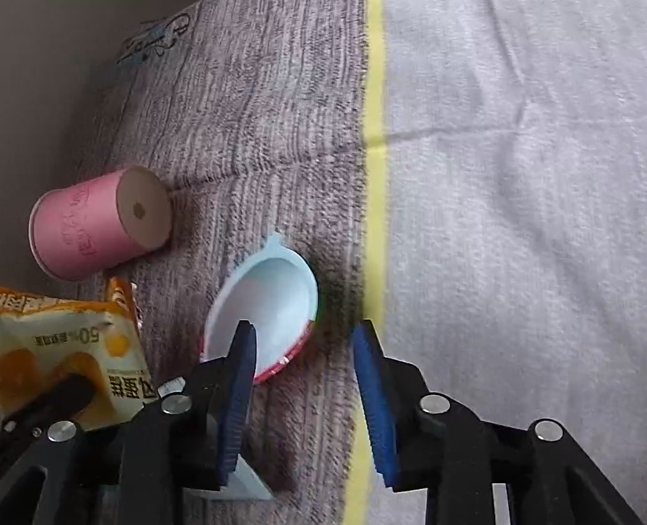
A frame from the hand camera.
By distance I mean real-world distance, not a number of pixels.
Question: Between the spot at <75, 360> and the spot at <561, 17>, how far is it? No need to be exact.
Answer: 31 cm

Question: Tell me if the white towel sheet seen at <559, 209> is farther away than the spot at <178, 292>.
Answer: no

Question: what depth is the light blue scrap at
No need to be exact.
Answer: 16 cm

